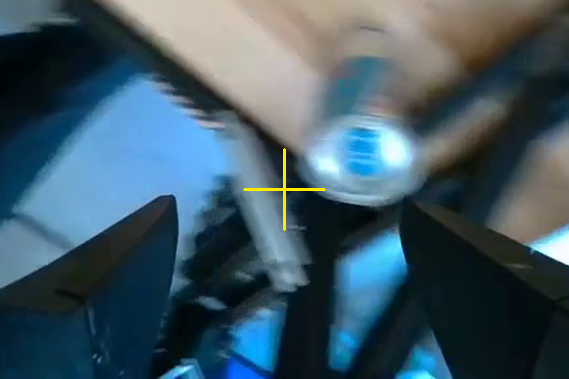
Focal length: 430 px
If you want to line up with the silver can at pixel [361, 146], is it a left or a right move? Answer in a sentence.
The lateral correction needed for the silver can at pixel [361, 146] is to the right.

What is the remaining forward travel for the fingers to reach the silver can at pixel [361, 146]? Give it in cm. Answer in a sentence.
Along the gripper's pointing direction, the silver can at pixel [361, 146] lies ahead of the fingertips by 9.0 cm.

